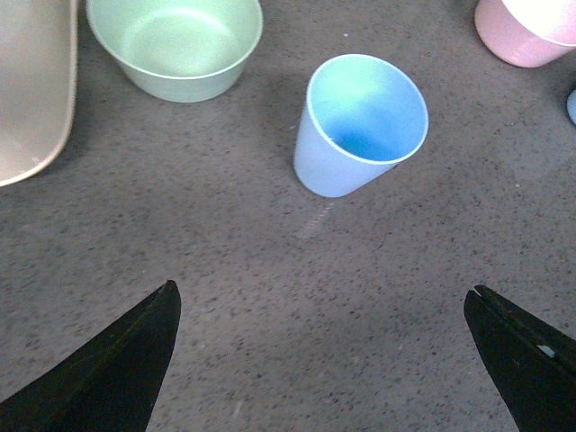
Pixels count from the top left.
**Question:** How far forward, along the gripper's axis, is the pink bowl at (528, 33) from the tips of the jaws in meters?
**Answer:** around 0.304 m

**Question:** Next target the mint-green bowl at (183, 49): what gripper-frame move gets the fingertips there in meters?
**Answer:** left 0.094 m / up 0.045 m / forward 0.247 m

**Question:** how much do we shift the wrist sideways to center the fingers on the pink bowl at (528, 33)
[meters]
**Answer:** right 0.220 m

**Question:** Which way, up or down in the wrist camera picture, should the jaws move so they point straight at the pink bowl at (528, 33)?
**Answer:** up

